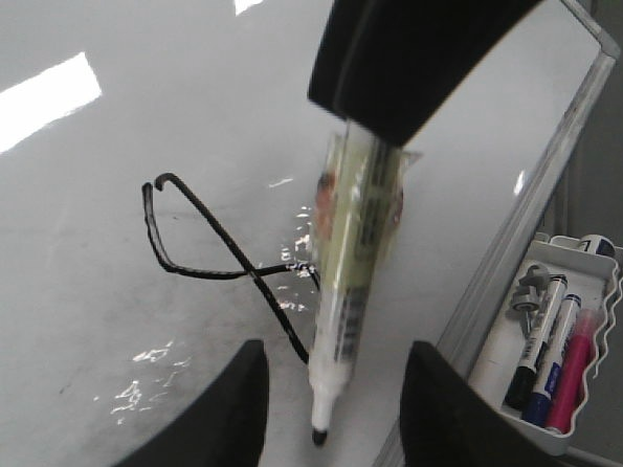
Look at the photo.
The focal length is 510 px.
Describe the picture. A wrist camera looks down at a shiny grey surface with a bent black cable, a blurry pale pointed object up close, two dark gripper fingertips at the bottom, and a white tray of pen-like items at the right.
What's the approach distance from the fingertips to the white pen tray seen at <601, 314>? Answer in a sentence. Only counting the approach direction, the white pen tray seen at <601, 314> is forward of the fingertip plane by 296 mm.
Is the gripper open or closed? The gripper is open, with a gap between its two dark fingertips.
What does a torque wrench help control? How tightly a bolt is turned
How far left or right of the fingertips is the white pen tray seen at <601, 314>? Answer in a sentence. To line the gripper up with the white pen tray seen at <601, 314>, it needs to move 234 mm right.
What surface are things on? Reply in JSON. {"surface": "shiny, light grey tabletop"}
